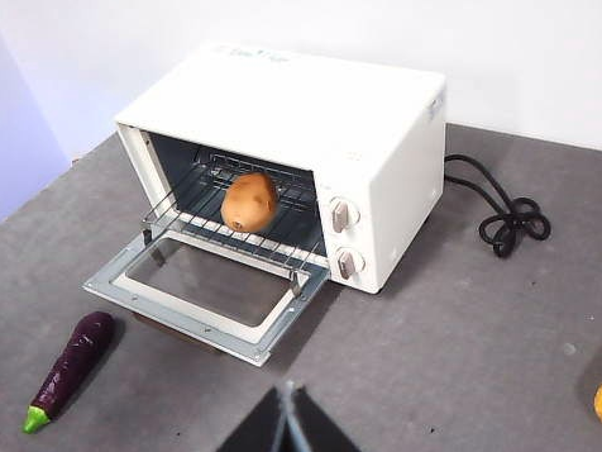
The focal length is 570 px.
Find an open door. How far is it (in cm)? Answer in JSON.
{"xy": [205, 293], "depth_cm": 78.1}
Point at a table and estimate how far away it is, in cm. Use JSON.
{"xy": [445, 370], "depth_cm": 64.2}
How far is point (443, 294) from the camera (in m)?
0.714
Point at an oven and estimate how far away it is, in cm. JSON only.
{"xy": [307, 96], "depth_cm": 67.8}
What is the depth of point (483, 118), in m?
0.913
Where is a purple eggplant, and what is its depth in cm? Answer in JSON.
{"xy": [72, 365], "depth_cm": 69.0}
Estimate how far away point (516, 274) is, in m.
0.718
